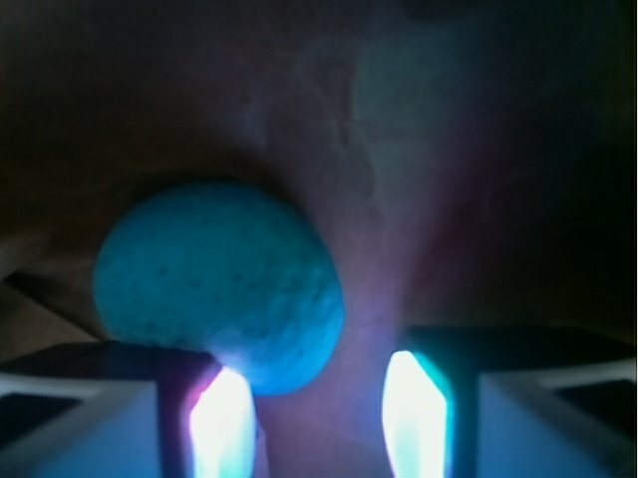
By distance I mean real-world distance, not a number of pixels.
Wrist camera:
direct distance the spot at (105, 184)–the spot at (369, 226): 2.6 in
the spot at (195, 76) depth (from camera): 3.0 in
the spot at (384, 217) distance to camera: 3.1 in
